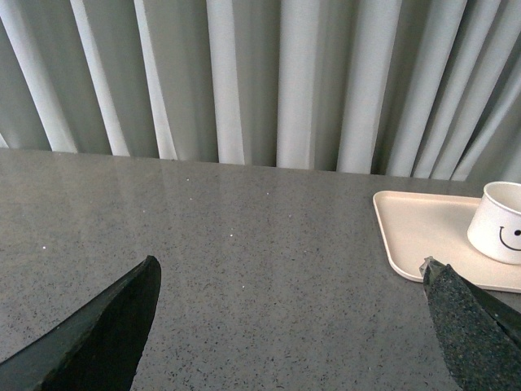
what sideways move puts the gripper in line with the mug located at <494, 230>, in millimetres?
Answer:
298 right
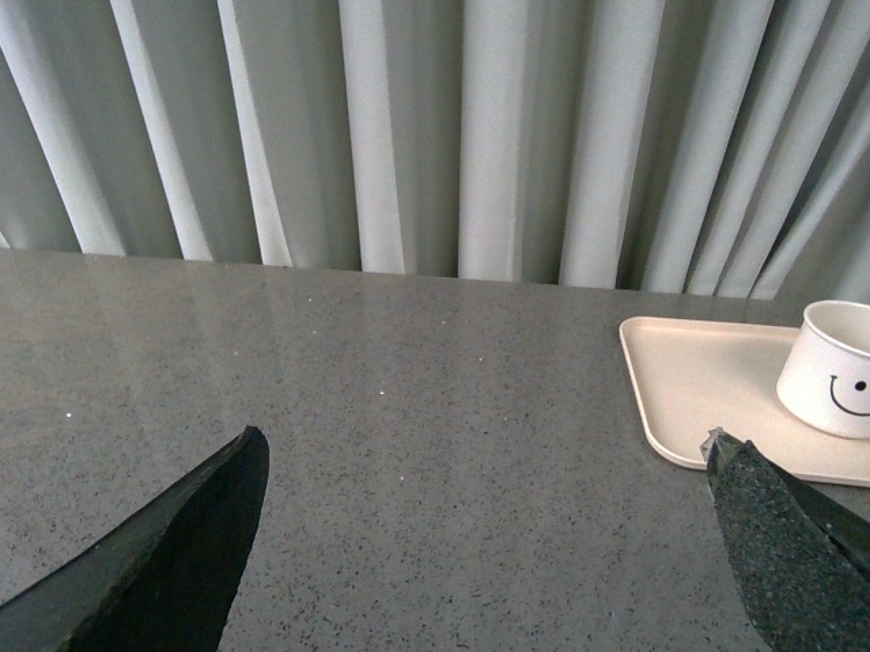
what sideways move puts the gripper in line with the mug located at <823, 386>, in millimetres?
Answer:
297 right
